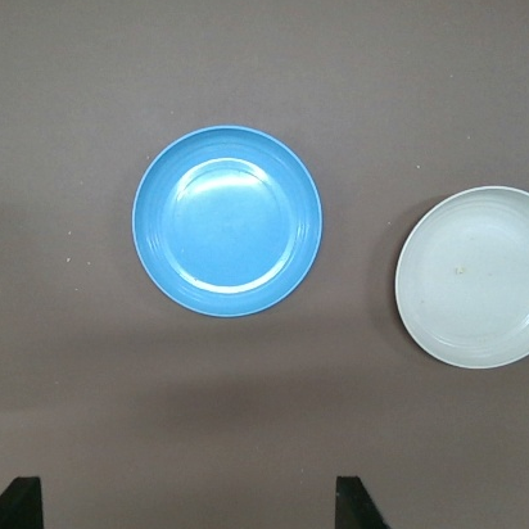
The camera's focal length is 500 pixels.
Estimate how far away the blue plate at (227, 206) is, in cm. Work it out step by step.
Physical size ≈ 20.0 cm
Edge pixels: (227, 126), (227, 316)
Size in pixels = 316 - 126 = 190 px
Depth = focal length * physical size / size in pixels = 500 * 20.0 / 190 = 52.6 cm
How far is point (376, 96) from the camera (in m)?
0.528
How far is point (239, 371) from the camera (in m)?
0.575
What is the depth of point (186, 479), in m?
0.596
